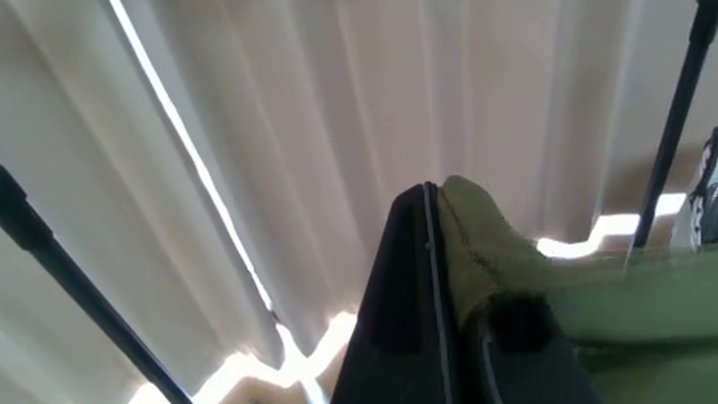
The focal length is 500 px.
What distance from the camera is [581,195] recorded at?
1.099 metres

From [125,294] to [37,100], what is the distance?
35.9cm

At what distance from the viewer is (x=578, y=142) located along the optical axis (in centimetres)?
99.4

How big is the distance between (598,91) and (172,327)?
0.938 meters

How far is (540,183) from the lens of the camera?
1027mm

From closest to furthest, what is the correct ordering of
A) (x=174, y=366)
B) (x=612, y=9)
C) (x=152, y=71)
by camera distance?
(x=152, y=71)
(x=612, y=9)
(x=174, y=366)

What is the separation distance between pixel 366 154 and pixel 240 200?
224 mm

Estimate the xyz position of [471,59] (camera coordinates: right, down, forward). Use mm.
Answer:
(185, -235, 812)

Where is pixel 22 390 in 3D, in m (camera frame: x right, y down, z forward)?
(-0.657, 0.373, 1.012)

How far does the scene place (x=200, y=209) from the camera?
2.683 ft

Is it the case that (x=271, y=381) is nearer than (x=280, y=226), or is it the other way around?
(x=280, y=226)

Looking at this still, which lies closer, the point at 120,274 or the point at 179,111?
the point at 179,111

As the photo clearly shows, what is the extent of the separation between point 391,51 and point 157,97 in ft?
1.099

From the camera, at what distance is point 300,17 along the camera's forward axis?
685mm

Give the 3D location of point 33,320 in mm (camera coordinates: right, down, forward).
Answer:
(-552, 203, 883)

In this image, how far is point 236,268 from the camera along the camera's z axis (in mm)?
911

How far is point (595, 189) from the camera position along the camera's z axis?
109.2 centimetres

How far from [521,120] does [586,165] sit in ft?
0.778

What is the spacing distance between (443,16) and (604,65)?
359mm

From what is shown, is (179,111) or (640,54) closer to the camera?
(179,111)

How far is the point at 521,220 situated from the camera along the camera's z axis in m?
1.085

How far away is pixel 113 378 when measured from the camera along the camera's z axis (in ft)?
3.432

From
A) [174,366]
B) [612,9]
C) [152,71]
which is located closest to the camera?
[152,71]
